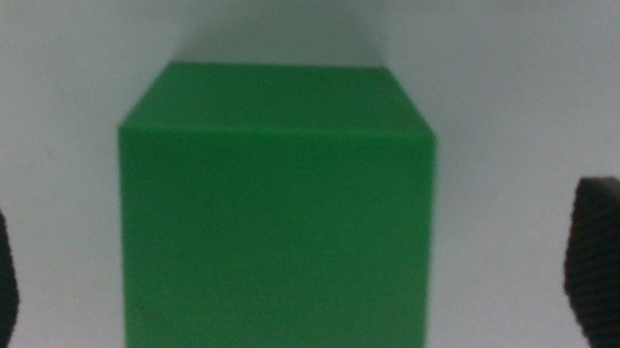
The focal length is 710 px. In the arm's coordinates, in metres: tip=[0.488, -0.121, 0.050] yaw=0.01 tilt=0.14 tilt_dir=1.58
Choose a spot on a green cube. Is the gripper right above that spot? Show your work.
Green cube: at (281, 201)
Where the gripper would land: (280, 237)
Error right in the picture ≈ 0.000 m
Error up in the picture ≈ 0.007 m
Picture right, in the arm's axes = (cos(yaw), sin(yaw)) = (cos(0.01), sin(0.01)) = (1.000, 0.010)
Picture up, in the arm's axes = (-sin(yaw), cos(yaw)) = (-0.010, 1.000)
Move = error right · picture right + error up · picture up = 0.000 · (1.000, 0.010) + 0.007 · (-0.010, 1.000) = (0.000, 0.007) m
New position = tip + move = (0.488, -0.121) + (0.000, 0.007) = (0.488, -0.114) m
Length of the move = √(0.000² + 0.007²) = 0.007 m
Lined up (within 0.02 m)? 0.007 < 0.02, so yes
